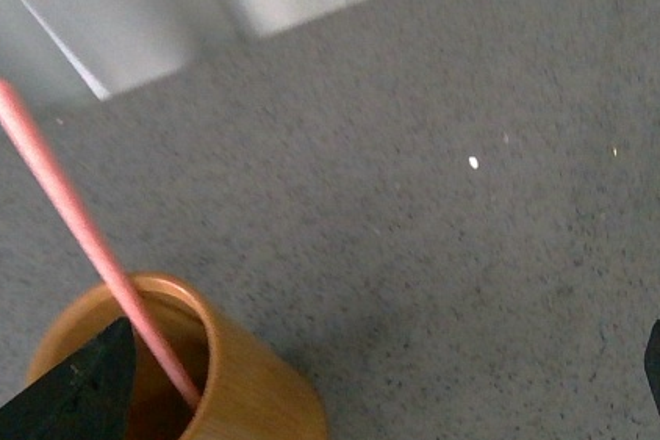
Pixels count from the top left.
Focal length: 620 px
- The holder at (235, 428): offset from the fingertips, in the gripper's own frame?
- Move the gripper 4cm left, 12cm down and 8cm forward.
